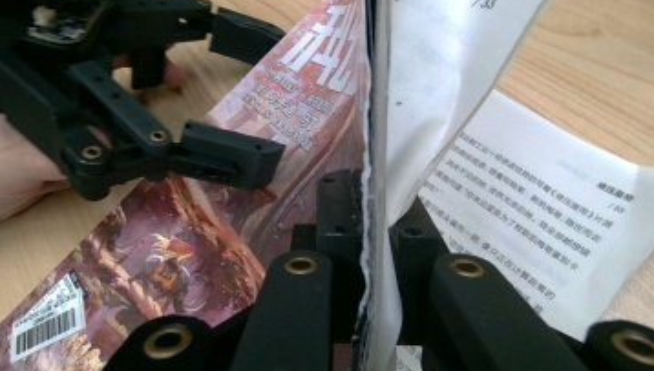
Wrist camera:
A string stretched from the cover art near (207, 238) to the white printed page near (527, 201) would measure 5.4in.
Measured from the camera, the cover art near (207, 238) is 6.7in away.
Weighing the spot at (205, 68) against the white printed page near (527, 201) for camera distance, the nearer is the white printed page near (527, 201).
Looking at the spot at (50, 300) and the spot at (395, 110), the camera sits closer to the spot at (395, 110).
